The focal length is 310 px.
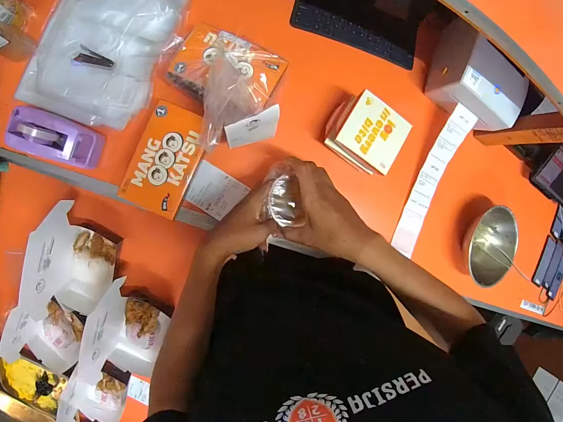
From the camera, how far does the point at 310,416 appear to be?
0.216 metres

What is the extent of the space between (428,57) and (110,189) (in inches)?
29.08

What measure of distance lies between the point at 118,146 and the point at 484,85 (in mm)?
694

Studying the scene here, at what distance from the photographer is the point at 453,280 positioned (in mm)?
687

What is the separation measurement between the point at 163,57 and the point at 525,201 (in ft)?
3.226

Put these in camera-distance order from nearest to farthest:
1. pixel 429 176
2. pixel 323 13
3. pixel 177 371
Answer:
1. pixel 177 371
2. pixel 323 13
3. pixel 429 176

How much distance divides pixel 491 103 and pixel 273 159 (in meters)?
0.457

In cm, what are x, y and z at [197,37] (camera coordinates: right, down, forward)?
(-13.8, -29.7, 45.2)

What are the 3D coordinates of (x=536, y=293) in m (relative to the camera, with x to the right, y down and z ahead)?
(0.897, 0.269, 0.772)

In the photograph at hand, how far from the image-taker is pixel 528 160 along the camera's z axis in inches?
25.81

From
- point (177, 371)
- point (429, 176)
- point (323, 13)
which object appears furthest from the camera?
point (429, 176)

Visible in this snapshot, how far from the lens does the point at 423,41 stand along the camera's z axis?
0.586 m

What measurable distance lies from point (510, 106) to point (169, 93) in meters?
0.664

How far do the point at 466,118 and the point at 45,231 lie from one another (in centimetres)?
87.4

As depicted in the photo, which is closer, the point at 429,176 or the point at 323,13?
the point at 323,13

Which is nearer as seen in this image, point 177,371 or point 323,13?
point 177,371

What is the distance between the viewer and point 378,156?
50.4cm

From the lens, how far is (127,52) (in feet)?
1.487

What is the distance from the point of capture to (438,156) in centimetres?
59.4

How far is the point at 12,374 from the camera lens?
0.545 metres

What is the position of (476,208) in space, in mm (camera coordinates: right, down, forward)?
(513, -14, 693)

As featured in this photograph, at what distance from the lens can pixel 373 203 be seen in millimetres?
625

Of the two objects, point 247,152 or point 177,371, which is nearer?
point 177,371
